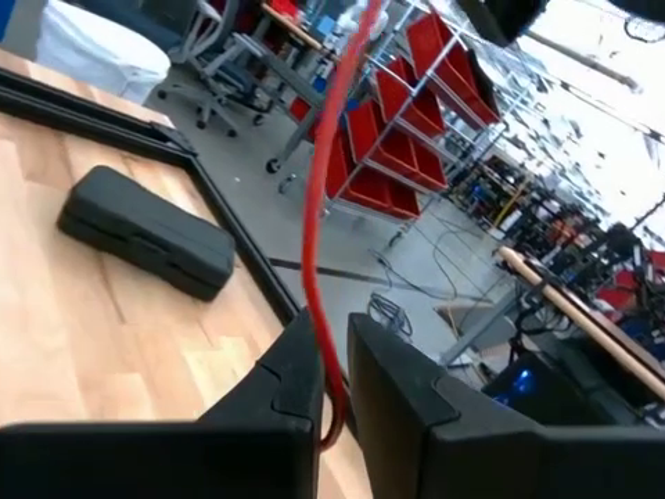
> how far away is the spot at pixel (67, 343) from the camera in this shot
288 mm.
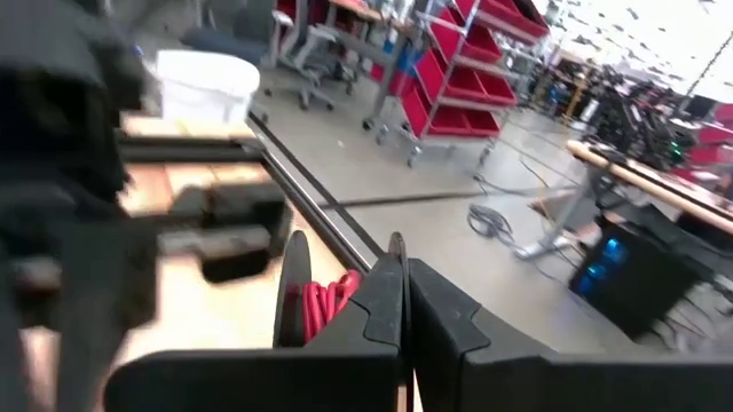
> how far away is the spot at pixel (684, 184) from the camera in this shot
1932 mm.
